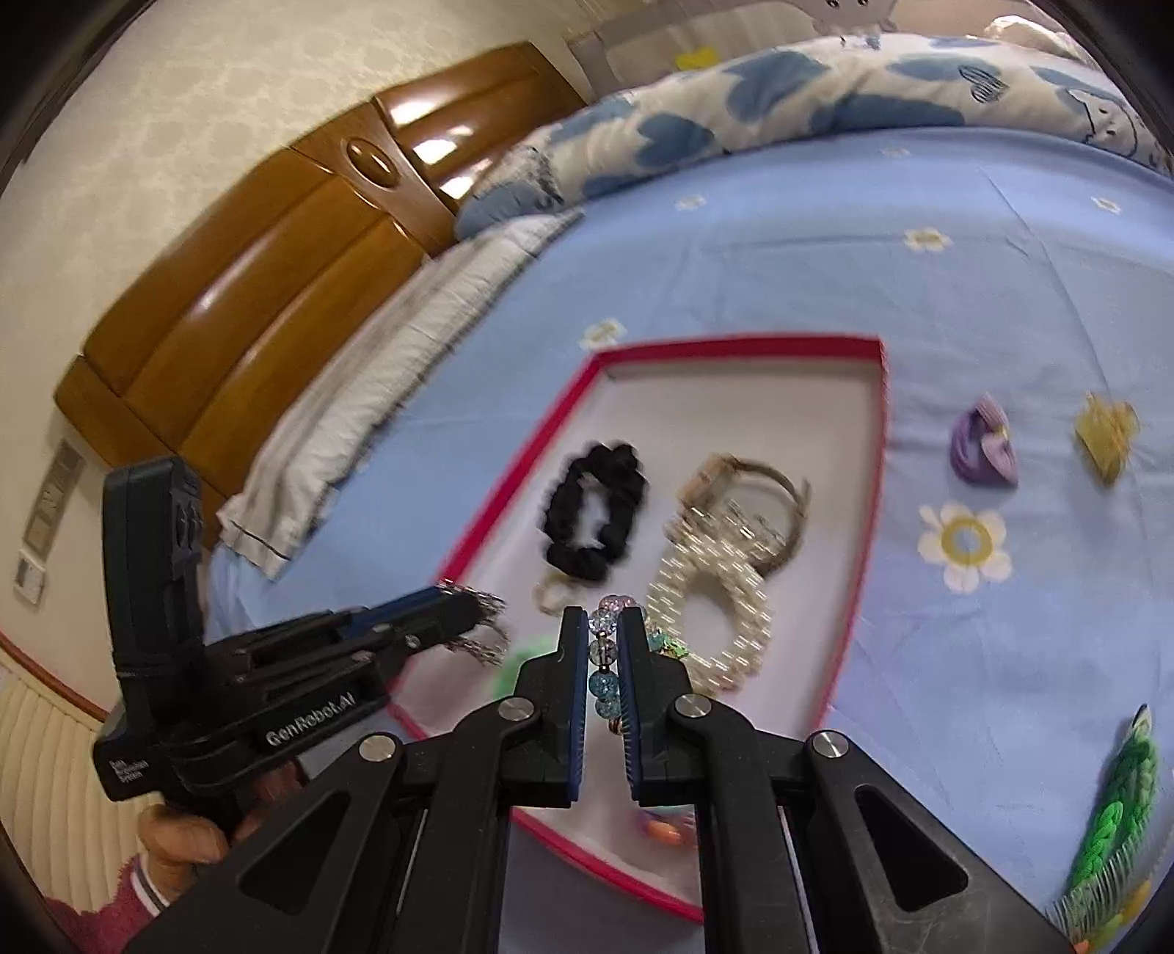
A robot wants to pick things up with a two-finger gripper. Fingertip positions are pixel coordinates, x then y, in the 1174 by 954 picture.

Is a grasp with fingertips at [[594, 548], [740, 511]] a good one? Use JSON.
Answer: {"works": false, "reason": "finger_hits_object"}

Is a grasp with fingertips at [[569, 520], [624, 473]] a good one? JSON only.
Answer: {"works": false, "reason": "too_narrow"}

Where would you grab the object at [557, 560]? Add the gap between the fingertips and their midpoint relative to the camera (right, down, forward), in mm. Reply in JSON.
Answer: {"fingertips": [[539, 546], [652, 448]], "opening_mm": 88, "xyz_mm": [0, -4, 264]}

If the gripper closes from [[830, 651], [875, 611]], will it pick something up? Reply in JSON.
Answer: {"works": false, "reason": "finger_hits_object"}

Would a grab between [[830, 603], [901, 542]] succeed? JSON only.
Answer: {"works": false, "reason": "slips"}

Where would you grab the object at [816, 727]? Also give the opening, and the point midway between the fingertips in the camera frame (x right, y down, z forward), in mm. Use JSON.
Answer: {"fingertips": [[825, 625], [881, 637]], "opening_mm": 24, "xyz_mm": [99, 49, 150]}

